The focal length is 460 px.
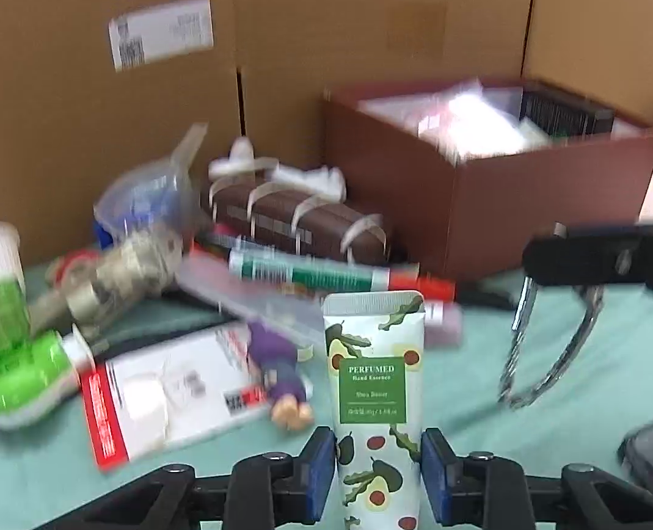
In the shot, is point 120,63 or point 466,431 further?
point 120,63

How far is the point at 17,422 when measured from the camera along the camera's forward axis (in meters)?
0.201

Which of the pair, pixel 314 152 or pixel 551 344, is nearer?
pixel 551 344

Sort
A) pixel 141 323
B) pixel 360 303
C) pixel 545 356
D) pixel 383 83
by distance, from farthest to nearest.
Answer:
pixel 383 83 → pixel 141 323 → pixel 545 356 → pixel 360 303

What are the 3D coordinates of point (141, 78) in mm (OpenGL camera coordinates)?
(-149, 152, -320)

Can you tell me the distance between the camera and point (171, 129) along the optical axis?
1.164 ft

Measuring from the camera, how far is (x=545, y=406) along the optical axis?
0.738ft

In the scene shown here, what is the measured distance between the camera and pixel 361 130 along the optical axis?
347 mm

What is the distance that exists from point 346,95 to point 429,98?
94 mm

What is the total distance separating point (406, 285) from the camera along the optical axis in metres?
0.269

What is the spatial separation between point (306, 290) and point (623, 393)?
8.28 inches

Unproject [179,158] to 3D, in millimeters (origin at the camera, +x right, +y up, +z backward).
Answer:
(-115, 85, -335)

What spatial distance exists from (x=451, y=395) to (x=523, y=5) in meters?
0.448

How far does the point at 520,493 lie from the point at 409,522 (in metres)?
0.065

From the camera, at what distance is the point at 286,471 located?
9.9 cm

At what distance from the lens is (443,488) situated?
0.094 m

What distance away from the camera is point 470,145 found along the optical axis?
33.1 cm

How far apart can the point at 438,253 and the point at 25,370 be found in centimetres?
27.0

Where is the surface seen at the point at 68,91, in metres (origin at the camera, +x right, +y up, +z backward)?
(-0.203, 0.141, -0.295)

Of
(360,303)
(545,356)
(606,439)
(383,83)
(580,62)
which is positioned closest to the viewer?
(360,303)

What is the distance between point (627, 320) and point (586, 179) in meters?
0.119

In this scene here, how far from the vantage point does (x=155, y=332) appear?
281 millimetres
